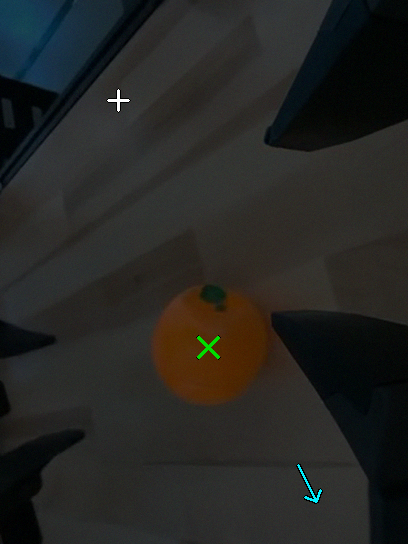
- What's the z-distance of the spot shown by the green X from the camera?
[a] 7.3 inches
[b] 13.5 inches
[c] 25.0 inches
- a
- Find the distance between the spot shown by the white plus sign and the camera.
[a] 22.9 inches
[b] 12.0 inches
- b
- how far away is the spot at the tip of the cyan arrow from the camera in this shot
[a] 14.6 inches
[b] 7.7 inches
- b
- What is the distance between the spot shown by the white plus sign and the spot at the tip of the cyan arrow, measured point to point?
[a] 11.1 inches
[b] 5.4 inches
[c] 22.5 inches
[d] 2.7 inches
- a
